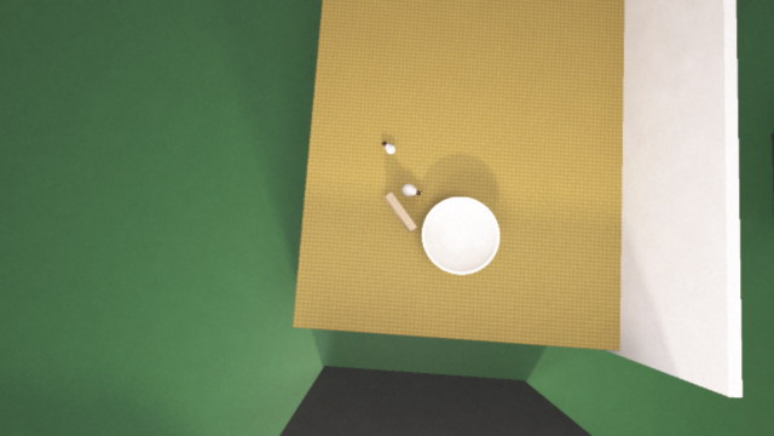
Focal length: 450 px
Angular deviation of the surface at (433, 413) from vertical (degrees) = 0 deg
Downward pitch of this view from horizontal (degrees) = 84 deg
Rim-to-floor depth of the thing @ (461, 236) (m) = 0.07 meters
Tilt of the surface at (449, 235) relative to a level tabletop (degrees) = 1 deg
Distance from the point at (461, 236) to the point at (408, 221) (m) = 0.14 meters
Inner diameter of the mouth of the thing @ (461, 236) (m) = 0.16 meters
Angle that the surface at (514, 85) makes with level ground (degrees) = 0 deg
